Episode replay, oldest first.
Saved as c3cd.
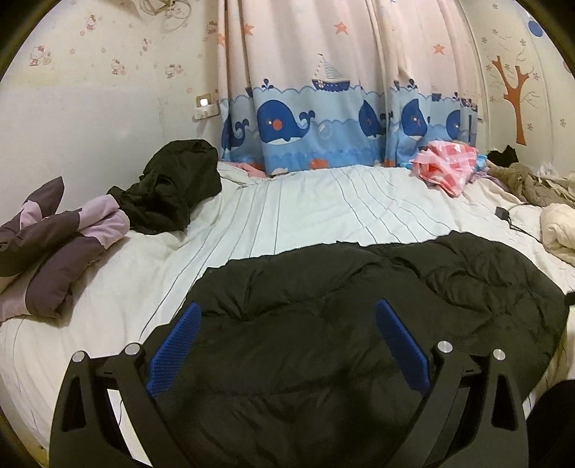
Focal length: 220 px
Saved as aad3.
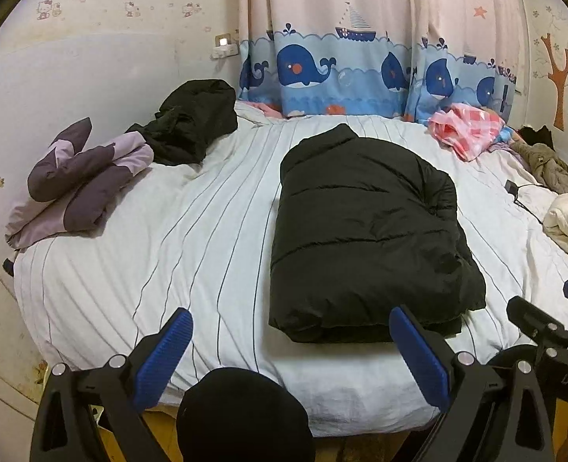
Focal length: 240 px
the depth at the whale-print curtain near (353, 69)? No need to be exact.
approximately 38 inches
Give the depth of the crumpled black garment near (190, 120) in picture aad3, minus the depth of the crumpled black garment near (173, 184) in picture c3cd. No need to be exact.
5 inches
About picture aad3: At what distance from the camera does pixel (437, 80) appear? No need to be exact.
approximately 32 inches
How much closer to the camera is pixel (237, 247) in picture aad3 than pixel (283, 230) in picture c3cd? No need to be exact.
7 inches
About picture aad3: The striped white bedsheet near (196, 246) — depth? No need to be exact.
approximately 17 inches
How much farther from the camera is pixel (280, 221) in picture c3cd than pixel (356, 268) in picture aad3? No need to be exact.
18 inches
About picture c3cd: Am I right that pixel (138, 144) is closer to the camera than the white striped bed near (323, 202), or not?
no
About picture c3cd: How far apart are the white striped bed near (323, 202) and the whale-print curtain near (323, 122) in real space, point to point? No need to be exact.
approximately 20 inches
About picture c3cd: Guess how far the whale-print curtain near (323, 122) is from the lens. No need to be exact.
approximately 39 inches
